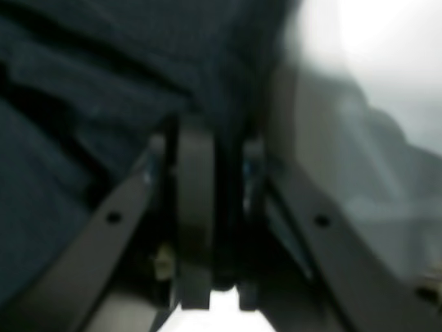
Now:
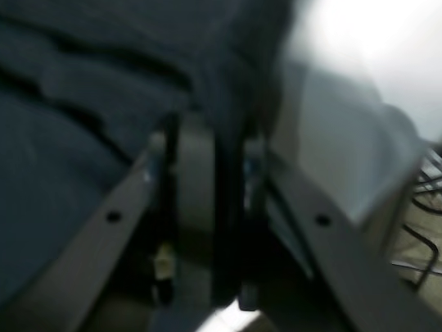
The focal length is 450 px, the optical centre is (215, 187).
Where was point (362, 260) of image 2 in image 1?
on the gripper
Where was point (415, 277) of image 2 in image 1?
out of view
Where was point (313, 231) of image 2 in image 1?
on the gripper
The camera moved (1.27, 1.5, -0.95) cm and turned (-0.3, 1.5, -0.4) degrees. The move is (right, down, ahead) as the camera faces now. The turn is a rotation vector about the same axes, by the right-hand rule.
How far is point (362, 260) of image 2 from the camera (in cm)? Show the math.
In image 1: it moves with the camera, so can't triangulate
Depth ~ 7.3 cm
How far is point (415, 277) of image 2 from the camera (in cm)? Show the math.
In image 1: out of view, so can't triangulate
Depth ~ 92.4 cm
